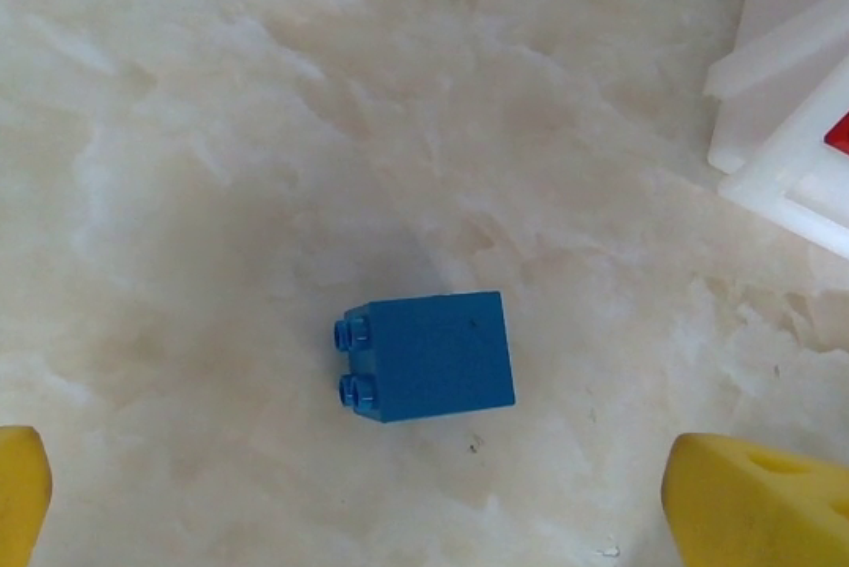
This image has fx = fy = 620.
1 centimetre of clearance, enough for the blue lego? No.
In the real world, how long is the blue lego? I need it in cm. About 4.6 centimetres, I think.
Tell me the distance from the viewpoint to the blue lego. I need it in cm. Estimated at 16.6 centimetres.
